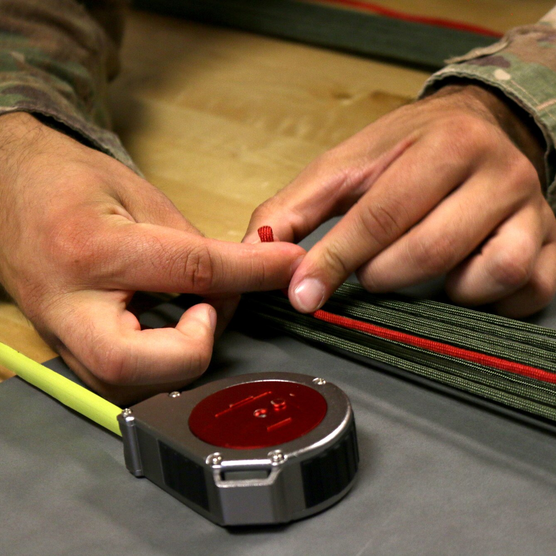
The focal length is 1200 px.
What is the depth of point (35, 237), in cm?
46.5
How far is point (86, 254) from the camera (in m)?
0.443
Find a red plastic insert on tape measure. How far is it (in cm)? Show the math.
Pixel: (257, 414)
Opposite edges: (188, 422), (327, 404)
Apparent span = √((327 − 188)² + (422 − 404)²) = 140 px
Actual span ≈ 4.7 cm
Depth = focal length × actual span / apparent span = 1200 × 4.7 / 140 = 40.3 cm
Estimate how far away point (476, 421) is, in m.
0.430
